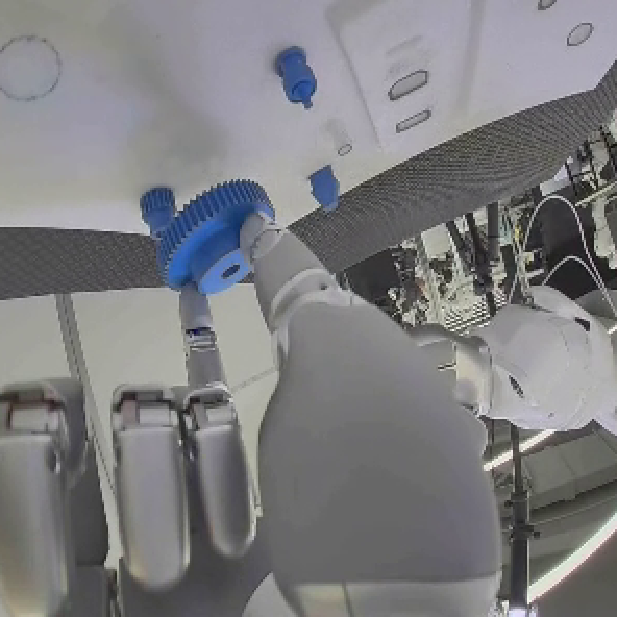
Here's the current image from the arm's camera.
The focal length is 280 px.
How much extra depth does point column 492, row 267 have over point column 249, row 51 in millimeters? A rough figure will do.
~551 mm
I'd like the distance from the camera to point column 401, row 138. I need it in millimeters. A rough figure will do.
~194 mm
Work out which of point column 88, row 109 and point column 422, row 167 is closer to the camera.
point column 88, row 109
